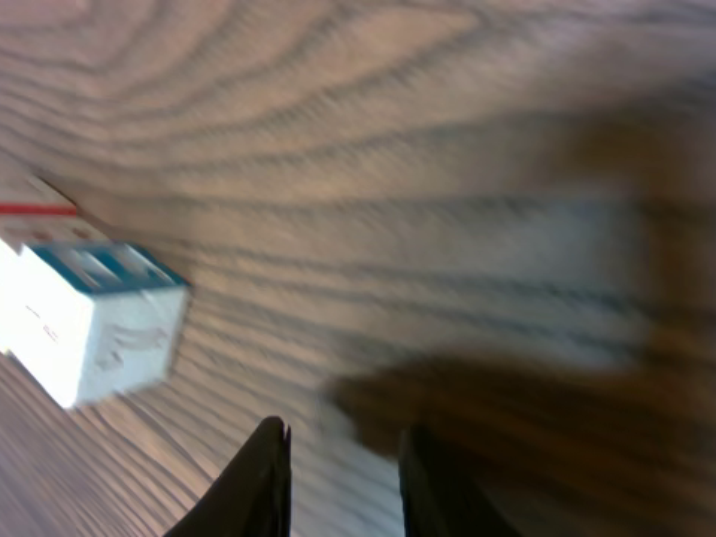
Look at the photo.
the spot at column 391, row 73 camera depth	96 mm
farther object (the spot at column 372, row 252 | the spot at column 600, row 400)	the spot at column 372, row 252
the spot at column 567, row 140 vs the spot at column 155, row 202 farther	the spot at column 155, row 202
more distant of the spot at column 352, row 193 / the spot at column 628, row 472	the spot at column 352, row 193
Distance (the spot at column 155, row 202, the spot at column 628, row 472)	129 mm
